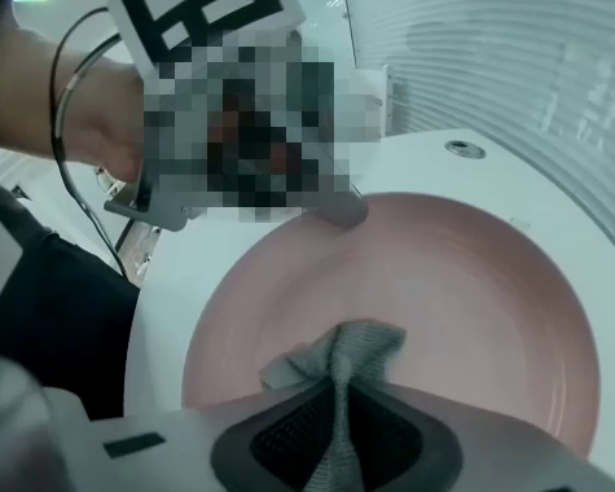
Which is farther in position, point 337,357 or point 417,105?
point 417,105

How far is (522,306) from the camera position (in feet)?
0.261

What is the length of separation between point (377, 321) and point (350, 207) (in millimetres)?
81

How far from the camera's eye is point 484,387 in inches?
2.63

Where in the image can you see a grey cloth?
(332, 490)

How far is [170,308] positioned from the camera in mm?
189

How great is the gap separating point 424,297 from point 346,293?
5.7 centimetres

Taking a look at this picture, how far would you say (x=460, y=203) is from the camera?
12.0 cm

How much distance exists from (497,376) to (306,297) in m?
0.144

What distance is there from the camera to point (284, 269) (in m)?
0.153

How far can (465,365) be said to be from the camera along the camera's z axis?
0.081 meters

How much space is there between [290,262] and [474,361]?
148 millimetres

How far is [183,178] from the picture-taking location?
0.106m

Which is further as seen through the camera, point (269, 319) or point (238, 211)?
point (238, 211)

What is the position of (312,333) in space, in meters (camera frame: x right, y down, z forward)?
(0.002, 0.061, 0.128)

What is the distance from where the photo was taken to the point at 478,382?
0.071 metres

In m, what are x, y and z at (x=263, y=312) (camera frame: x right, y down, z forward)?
(-0.034, 0.049, 0.143)

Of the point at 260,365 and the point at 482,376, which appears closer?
the point at 482,376
